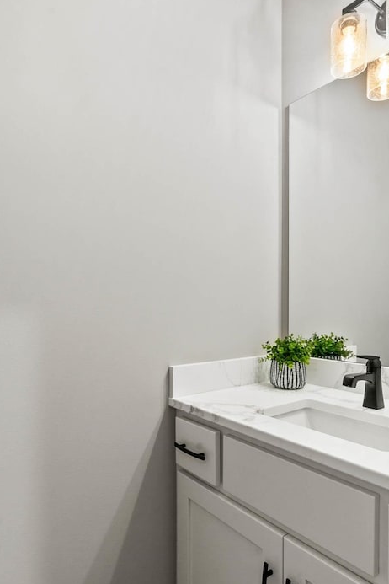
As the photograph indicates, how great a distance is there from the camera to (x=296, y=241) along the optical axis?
164 centimetres

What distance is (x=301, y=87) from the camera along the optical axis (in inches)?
64.5

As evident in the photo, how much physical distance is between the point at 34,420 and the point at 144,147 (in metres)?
0.86

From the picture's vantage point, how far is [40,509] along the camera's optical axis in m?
1.06

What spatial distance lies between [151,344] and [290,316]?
2.11ft

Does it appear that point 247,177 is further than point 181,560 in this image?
Yes

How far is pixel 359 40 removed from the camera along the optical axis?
1389 millimetres

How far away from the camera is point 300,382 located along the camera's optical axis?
1.42 m

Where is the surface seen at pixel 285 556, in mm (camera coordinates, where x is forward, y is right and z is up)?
(873, 206, -596)

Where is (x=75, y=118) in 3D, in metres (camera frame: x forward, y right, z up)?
(1.17, -0.33, 0.48)

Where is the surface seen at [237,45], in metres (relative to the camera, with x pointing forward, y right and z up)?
(1.55, 0.16, 0.90)

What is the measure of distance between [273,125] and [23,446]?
1.46 metres

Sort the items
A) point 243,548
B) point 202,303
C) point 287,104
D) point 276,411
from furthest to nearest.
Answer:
point 287,104 → point 202,303 → point 276,411 → point 243,548

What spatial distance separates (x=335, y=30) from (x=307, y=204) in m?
0.57

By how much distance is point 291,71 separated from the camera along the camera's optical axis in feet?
5.52

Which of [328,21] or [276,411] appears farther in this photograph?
[328,21]

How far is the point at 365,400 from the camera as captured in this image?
1151mm

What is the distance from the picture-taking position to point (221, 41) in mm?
1503

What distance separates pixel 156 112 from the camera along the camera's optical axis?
1328 mm

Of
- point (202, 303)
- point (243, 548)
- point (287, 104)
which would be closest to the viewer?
point (243, 548)

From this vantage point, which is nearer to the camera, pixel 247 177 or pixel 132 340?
pixel 132 340

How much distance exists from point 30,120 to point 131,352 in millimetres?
687

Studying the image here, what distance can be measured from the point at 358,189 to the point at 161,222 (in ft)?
2.31
